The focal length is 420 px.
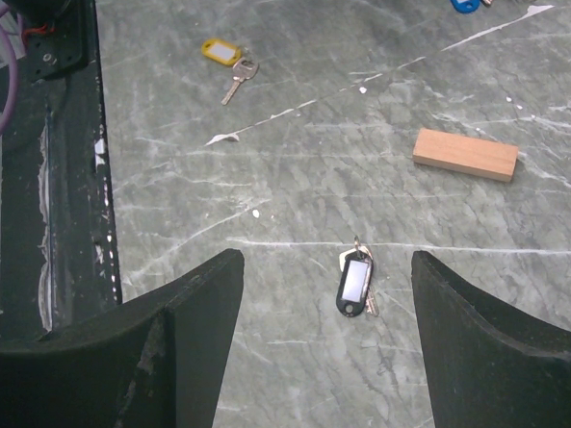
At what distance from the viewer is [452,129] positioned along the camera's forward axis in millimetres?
323

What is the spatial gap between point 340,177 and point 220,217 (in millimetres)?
110

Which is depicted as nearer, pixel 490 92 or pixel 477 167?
pixel 477 167

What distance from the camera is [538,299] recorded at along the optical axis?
0.265m

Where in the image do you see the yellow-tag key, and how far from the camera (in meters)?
(231,62), 0.418 meters

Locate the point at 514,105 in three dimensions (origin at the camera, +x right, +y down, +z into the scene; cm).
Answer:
(18.3, -8.7, 31.1)

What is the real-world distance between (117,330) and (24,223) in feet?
1.369

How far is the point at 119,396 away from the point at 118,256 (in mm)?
342

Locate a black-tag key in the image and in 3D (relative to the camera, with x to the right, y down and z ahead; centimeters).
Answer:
[355,283], at (5.3, 5.2, 30.9)

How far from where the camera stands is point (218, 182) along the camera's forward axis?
0.383 meters

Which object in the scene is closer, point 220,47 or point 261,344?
point 261,344

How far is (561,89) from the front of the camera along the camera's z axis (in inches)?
11.87

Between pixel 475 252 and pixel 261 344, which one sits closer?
pixel 475 252

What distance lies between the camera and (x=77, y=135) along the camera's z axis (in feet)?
1.508

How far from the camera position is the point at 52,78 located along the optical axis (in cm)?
49.5

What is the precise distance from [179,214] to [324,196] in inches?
5.23

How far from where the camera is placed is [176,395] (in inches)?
3.80

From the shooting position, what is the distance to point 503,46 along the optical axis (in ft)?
1.081

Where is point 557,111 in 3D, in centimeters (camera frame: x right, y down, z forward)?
(21.1, -8.0, 29.8)
